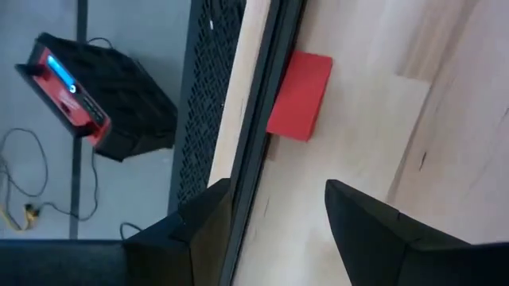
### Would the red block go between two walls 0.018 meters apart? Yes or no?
No.

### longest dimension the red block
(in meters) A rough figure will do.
0.06

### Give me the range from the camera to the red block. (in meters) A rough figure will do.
0.18

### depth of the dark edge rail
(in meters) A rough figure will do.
0.19

